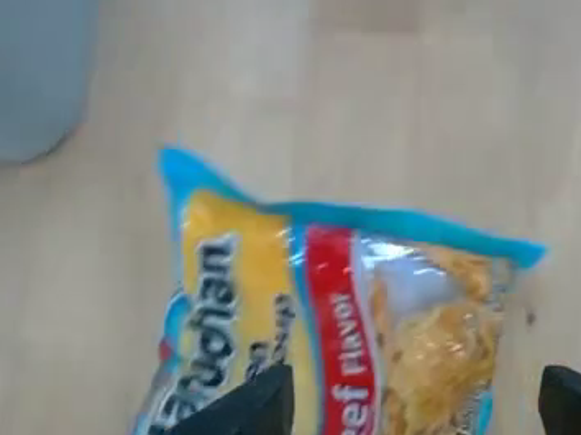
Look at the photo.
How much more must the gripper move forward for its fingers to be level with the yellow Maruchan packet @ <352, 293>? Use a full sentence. In the gripper's forward direction, the gap from the tips to the yellow Maruchan packet @ <352, 293> measures 4.9 cm.
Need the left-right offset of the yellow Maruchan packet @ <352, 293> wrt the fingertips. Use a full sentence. The left/right displacement of the yellow Maruchan packet @ <352, 293> relative to the tool tip is 1.4 cm left.
